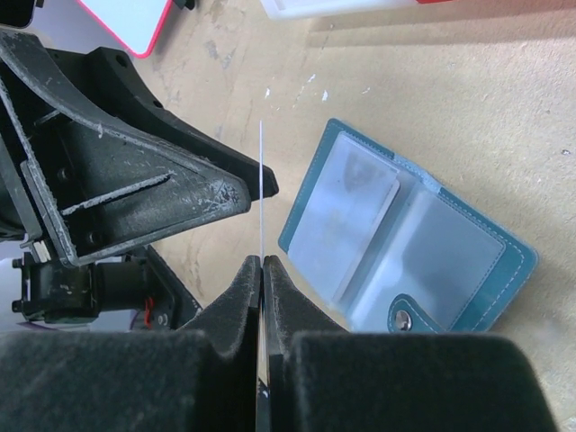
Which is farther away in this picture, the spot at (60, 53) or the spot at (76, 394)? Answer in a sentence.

Comparing how far the spot at (60, 53) and the spot at (76, 394) are from the camera, the farther is the spot at (60, 53).

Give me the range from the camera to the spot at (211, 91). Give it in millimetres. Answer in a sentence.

Seen from the camera, the spot at (211, 91) lies at a depth of 409 mm.

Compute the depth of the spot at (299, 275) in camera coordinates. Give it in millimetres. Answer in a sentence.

From the lens, the spot at (299, 275) is about 278 mm away.

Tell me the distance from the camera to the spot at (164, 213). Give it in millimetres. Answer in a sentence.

The spot at (164, 213) appears at a camera distance of 161 mm.

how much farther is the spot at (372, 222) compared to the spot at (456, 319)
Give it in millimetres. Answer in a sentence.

Along the depth axis, the spot at (372, 222) lies beyond the spot at (456, 319) by 45 mm.

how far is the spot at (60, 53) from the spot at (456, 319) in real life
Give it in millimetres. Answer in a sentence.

The spot at (60, 53) lies at a distance from the spot at (456, 319) of about 222 mm.

